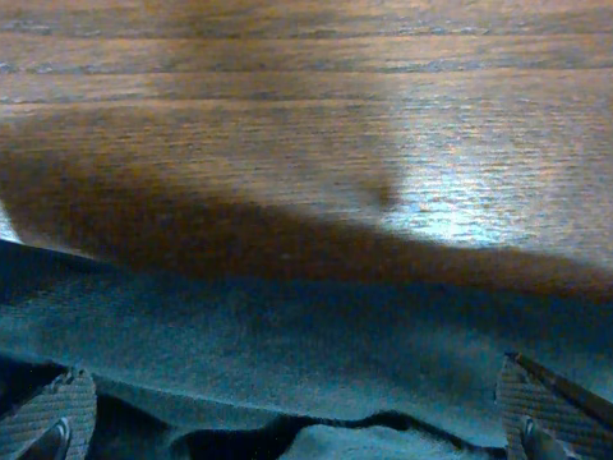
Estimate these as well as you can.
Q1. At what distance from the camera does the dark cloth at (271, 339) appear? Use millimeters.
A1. 99 mm or so.

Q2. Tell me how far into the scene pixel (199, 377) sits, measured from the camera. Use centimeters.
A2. Pixel (199, 377) sits about 9.7 cm away.

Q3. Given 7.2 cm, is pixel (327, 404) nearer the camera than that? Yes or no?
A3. no

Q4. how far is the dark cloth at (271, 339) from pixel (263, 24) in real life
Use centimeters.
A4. I'd say 6.9 cm.

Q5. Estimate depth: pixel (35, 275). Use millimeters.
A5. Roughly 85 mm from the viewpoint.

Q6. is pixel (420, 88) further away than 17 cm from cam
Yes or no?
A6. no

